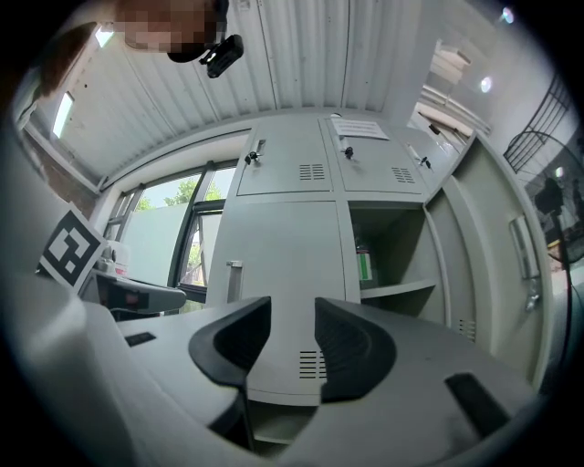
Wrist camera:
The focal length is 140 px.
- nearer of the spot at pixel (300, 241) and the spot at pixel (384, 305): spot at pixel (300, 241)
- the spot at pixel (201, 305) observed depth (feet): 3.2
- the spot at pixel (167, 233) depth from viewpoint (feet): 4.1
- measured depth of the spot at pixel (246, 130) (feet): 4.3
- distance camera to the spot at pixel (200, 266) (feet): 4.1
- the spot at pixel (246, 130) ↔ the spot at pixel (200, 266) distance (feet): 5.1
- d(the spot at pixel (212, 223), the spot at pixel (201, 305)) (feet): 2.6
